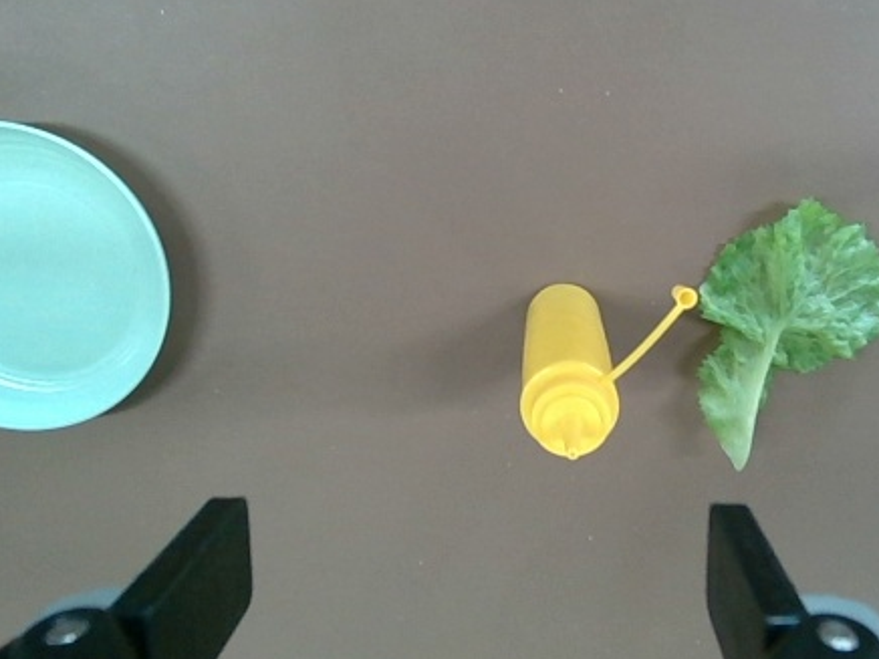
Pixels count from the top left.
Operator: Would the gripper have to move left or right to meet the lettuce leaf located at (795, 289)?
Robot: right
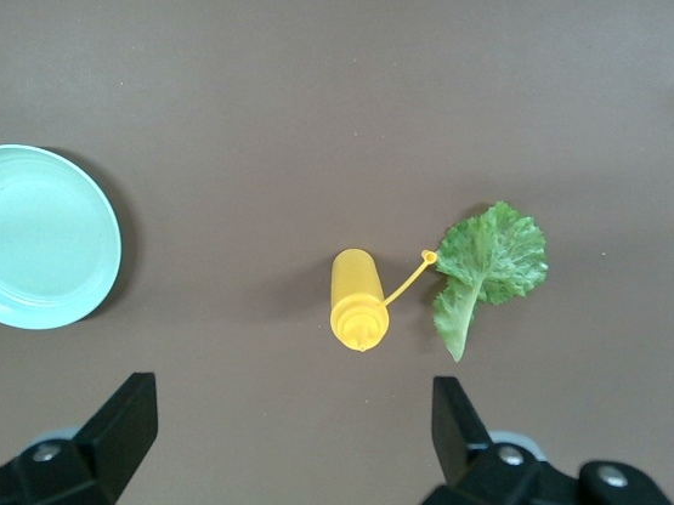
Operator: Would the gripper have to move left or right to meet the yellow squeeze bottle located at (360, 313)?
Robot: right
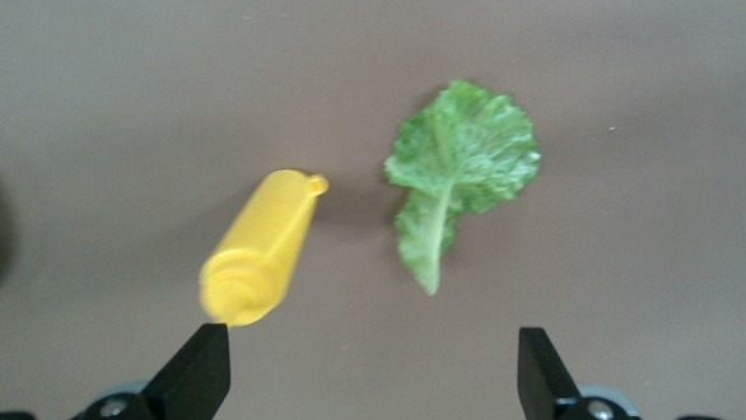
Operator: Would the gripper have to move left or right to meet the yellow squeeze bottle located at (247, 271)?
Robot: left
